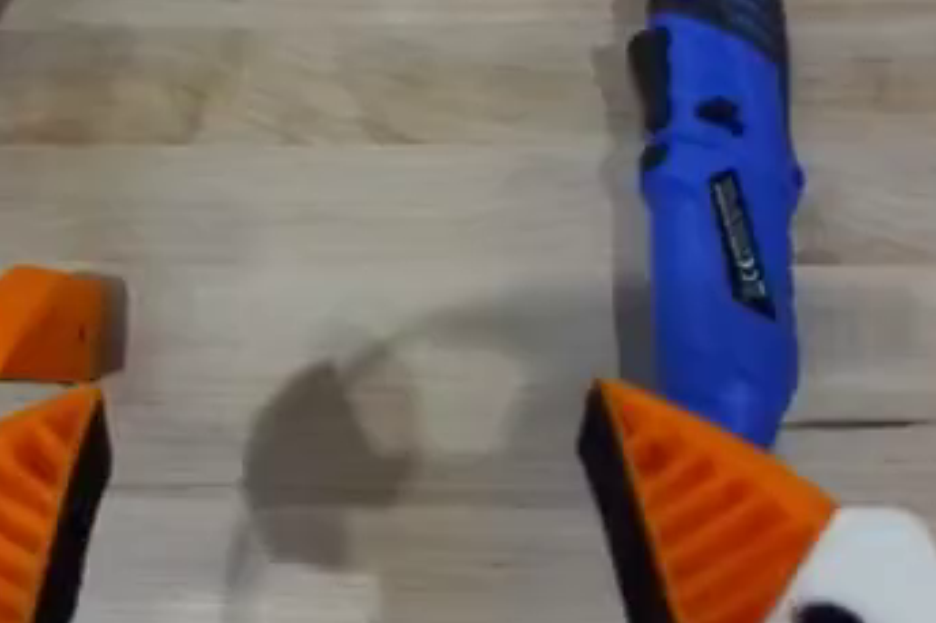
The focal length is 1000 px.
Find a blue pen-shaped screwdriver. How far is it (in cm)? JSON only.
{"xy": [714, 148], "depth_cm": 33.3}
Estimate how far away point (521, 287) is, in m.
0.38
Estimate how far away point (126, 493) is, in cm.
38.4
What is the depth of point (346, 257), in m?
0.38
